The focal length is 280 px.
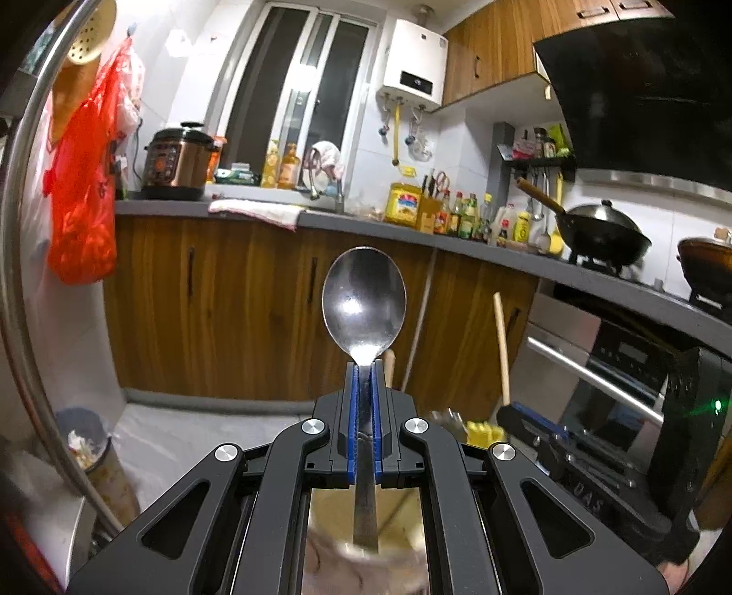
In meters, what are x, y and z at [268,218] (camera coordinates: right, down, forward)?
(-0.292, -0.249, 0.771)

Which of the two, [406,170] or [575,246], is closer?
[575,246]

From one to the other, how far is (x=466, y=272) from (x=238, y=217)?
0.723m

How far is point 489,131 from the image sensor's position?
1.267 meters

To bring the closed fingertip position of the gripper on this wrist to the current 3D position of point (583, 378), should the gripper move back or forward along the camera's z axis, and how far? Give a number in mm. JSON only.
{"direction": "forward", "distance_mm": 286}

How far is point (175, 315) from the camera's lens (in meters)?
0.780

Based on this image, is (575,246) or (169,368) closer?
(575,246)

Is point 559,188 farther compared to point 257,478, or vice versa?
point 559,188

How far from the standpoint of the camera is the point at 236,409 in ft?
3.174

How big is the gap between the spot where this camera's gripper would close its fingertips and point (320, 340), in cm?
87.8

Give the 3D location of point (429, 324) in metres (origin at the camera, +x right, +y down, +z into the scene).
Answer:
(0.234, 0.083, 1.032)

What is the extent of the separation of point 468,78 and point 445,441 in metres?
1.571

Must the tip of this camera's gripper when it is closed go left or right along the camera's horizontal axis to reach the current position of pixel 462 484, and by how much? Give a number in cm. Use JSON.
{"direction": "right", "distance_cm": 2.3}

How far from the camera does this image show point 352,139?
1.403 metres

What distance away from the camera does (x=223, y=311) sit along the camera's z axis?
837 millimetres

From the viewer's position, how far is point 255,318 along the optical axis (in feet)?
2.895

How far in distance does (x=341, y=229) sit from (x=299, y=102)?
1064mm

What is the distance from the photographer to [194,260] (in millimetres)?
756

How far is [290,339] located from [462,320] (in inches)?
22.83

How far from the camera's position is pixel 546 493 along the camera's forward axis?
0.153ft

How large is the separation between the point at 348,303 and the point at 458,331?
809 millimetres

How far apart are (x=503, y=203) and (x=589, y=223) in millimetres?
824

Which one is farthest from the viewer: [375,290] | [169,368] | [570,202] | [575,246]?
[570,202]

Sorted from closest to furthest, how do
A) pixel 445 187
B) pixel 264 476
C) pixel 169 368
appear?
pixel 264 476
pixel 169 368
pixel 445 187

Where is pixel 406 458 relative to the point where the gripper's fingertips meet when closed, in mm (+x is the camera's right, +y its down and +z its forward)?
(11, 9, -60)

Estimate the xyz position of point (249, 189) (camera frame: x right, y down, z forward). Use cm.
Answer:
(-58.2, -56.0, 122.9)

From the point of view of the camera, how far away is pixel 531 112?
3.129 ft
